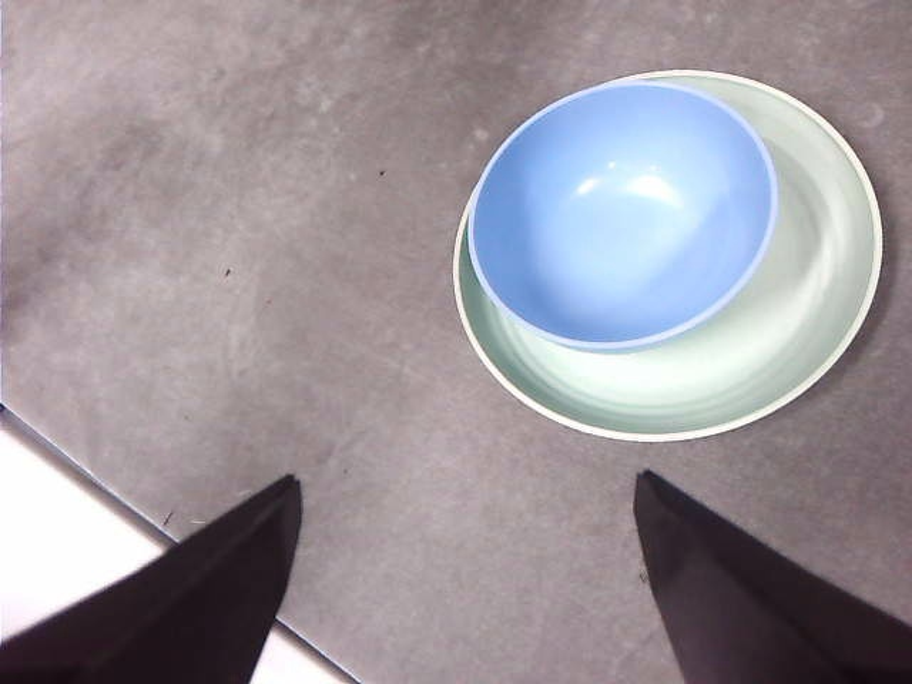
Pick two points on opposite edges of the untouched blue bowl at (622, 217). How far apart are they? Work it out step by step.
Physical size: about 13.2 cm
Edge pixels: (543, 334), (703, 94)
Apparent size = sqrt((703 - 543)^2 + (334 - 94)^2) = 288 px
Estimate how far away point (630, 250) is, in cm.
34.7
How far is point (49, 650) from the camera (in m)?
0.069
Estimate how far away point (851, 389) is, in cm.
28.9
